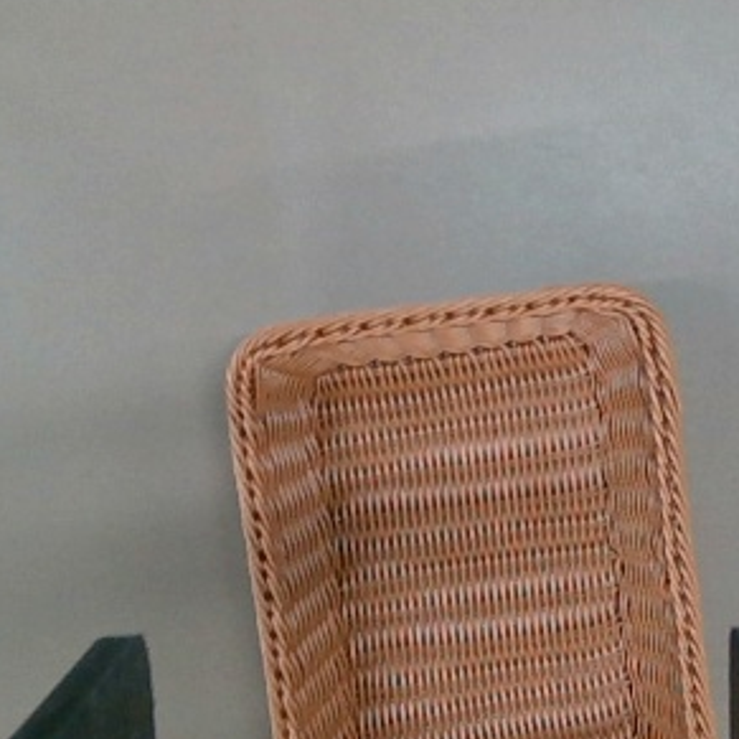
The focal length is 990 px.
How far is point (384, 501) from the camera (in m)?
0.597
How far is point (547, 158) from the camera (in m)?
0.591
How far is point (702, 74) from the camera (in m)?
0.588
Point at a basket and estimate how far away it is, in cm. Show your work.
Location: (463, 488)
Opposite edges: (260, 627), (694, 574)
Size in the image = √((694 - 260)² + (627 - 574)²) = 437 px
Real size ≈ 24.2 cm
Distance from the camera = focal length × real size / size in the image = 990 × 24.2 / 437 = 54.8 cm
